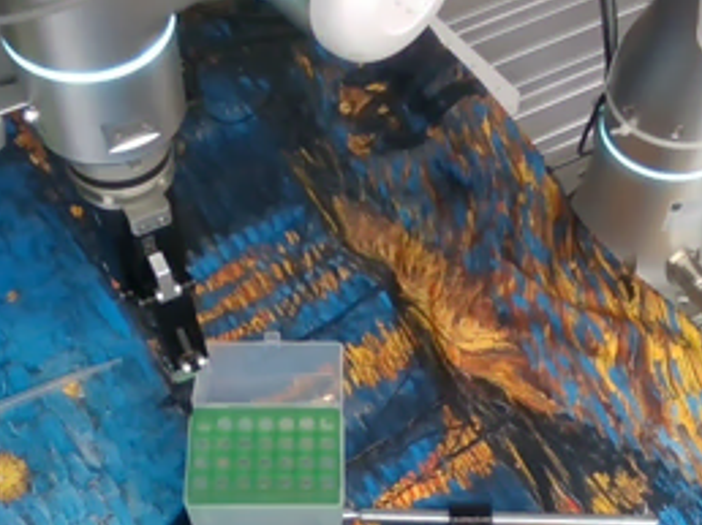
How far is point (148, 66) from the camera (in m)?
0.722
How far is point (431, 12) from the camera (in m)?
0.690
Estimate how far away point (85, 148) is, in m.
0.757
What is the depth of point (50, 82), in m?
0.724
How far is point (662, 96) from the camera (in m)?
1.036
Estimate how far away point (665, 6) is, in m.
0.981
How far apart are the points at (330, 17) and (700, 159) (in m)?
0.535
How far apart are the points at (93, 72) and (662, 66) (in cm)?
51.1
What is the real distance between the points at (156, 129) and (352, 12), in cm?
17.1
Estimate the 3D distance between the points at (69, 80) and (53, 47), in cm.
3.5
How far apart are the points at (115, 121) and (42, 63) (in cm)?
5.5
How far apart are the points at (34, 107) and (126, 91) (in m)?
0.061
